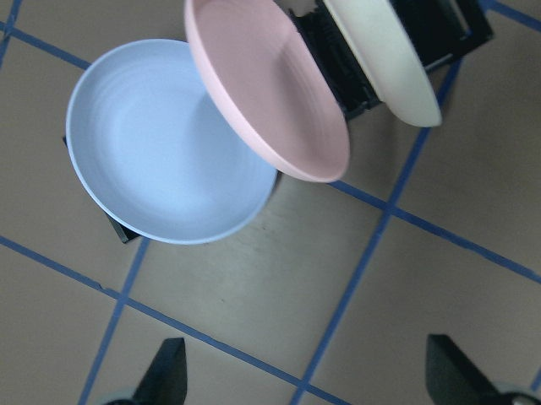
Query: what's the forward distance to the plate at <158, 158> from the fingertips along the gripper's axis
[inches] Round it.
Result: 11 inches
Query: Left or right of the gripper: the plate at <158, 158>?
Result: left
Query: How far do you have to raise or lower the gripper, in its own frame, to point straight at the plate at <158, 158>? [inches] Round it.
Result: 3 inches up
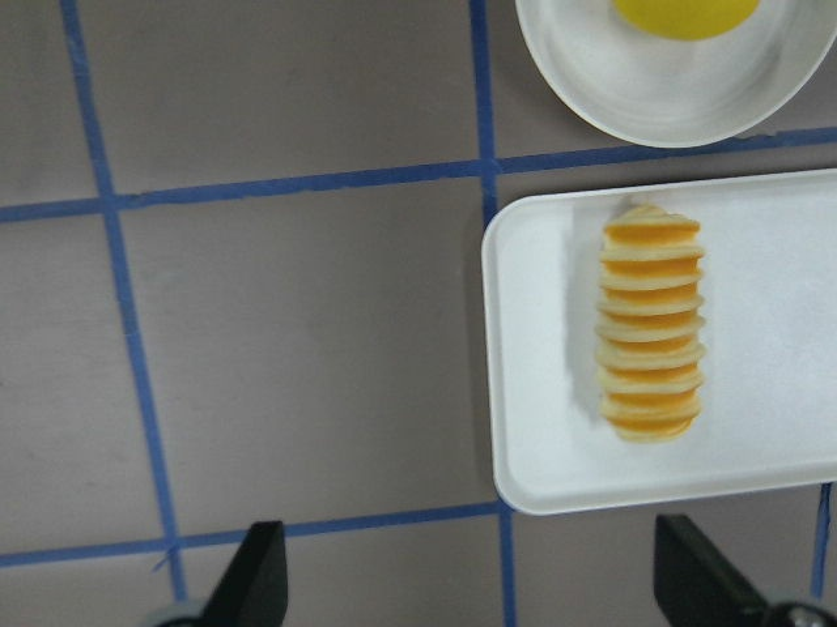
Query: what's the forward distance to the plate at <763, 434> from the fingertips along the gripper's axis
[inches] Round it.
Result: 11 inches
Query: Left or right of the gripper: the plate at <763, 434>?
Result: right
